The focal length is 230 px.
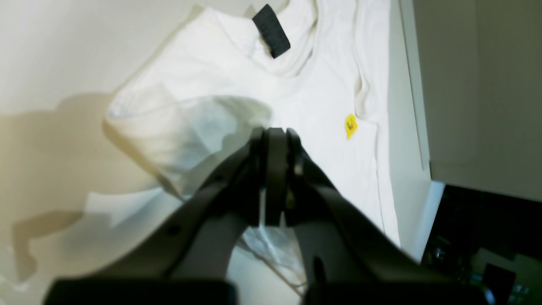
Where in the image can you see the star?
[350, 126]

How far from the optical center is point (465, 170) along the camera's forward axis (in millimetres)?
630

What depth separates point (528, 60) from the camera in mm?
420

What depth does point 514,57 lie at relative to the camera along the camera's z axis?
431mm

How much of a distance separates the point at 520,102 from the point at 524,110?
0.021 m

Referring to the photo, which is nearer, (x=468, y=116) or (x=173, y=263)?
(x=173, y=263)

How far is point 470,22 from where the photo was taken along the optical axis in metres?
0.441

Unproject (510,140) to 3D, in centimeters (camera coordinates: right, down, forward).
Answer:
(54.2, -3.3, 52.3)

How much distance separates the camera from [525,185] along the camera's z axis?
56.2 centimetres

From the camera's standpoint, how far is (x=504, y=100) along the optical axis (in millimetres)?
482

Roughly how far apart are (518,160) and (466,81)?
23.8cm

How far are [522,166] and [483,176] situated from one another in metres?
0.083

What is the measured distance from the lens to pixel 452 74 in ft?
1.668

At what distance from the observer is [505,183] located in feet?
1.932

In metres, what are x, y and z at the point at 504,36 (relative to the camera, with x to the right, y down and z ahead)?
(0.430, -0.223, 0.423)

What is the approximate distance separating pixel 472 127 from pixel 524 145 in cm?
10.6
